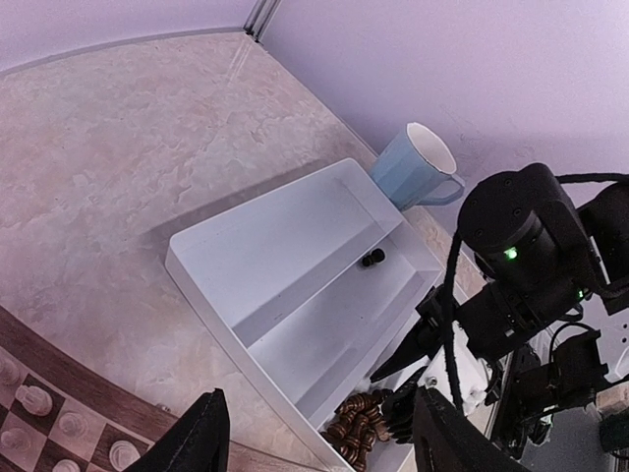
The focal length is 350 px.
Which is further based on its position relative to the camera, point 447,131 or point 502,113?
point 447,131

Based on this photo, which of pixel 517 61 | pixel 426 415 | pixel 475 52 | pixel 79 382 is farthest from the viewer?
pixel 475 52

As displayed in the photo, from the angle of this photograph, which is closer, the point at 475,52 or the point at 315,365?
the point at 315,365

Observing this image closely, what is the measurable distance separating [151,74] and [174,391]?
37.7 centimetres

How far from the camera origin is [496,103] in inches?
18.09

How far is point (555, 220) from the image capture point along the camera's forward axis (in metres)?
0.166

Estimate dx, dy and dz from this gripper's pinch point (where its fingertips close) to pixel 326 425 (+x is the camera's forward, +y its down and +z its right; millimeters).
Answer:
(175, 112, 8)

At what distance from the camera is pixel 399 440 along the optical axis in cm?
18.9

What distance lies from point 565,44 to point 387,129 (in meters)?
0.340

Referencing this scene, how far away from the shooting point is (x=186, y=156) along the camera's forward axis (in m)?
0.344

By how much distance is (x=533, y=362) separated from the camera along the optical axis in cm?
46.1

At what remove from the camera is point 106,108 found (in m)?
0.320

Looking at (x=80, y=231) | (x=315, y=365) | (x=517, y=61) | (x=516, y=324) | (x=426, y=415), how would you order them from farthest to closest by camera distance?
1. (x=517, y=61)
2. (x=315, y=365)
3. (x=80, y=231)
4. (x=516, y=324)
5. (x=426, y=415)

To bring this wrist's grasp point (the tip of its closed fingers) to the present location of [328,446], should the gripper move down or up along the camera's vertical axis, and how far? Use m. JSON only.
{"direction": "down", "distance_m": 0.104}

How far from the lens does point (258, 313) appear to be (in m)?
0.294

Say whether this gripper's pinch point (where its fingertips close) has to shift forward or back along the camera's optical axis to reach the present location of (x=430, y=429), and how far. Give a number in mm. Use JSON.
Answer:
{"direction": "back", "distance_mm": 17}

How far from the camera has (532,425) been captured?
387mm

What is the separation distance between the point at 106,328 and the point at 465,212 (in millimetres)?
264

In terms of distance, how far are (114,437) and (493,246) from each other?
10.10 inches

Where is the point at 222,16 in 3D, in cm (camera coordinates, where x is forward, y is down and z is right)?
(53.6, -40.5, -17.2)

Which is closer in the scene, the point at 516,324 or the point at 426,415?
the point at 426,415

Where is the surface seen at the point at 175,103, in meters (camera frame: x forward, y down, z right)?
(0.377, -0.161, -0.170)

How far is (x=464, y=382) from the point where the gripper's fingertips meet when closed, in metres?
0.148

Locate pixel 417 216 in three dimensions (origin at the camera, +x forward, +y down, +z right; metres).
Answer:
(0.506, -0.029, 0.152)

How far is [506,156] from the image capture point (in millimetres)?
489

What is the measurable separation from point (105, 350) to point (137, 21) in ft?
1.531

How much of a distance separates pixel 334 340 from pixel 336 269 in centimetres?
7.9
